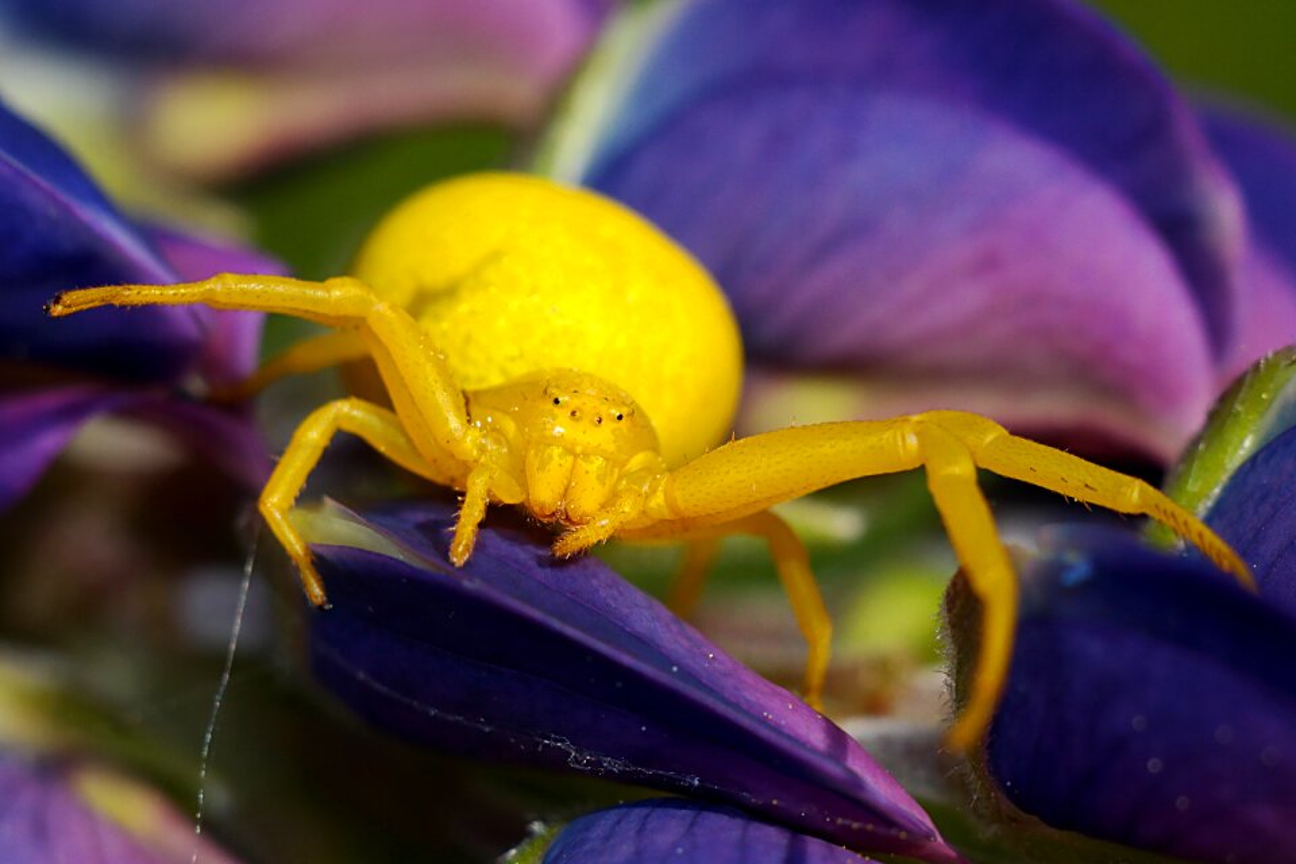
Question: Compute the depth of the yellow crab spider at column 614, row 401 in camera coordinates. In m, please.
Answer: 0.048 metres or so.

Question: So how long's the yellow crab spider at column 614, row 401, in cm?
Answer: Best guess, 2.0 centimetres.

